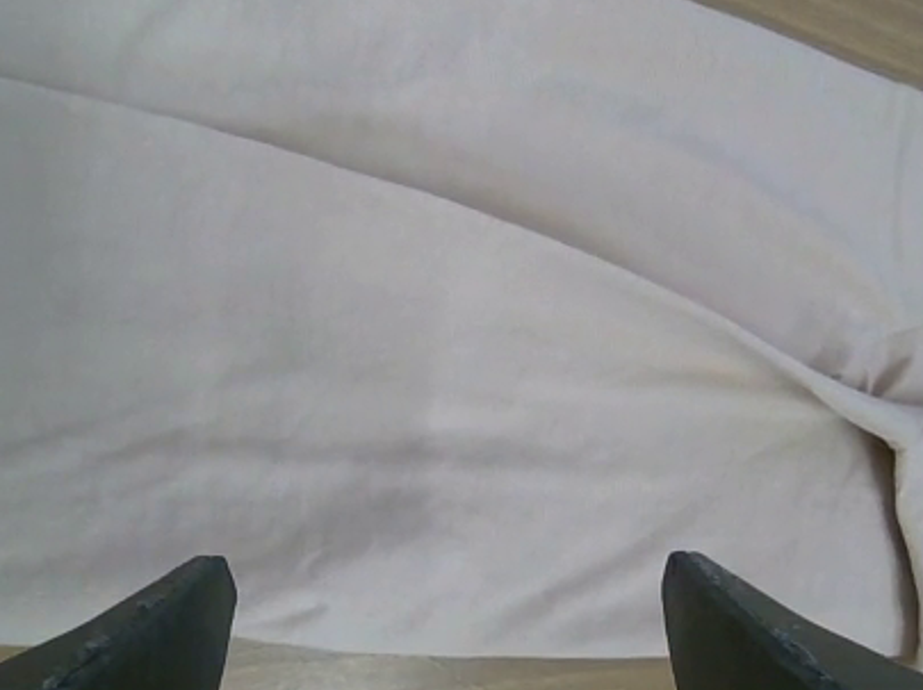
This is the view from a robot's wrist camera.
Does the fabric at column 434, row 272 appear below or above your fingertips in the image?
In the image, the fabric at column 434, row 272 is above the fingertips.
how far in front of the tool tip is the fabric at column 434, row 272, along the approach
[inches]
The fabric at column 434, row 272: 4.3 inches.
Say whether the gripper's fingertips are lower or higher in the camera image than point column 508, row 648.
In the camera image, the gripper's fingertips appear higher than point column 508, row 648.
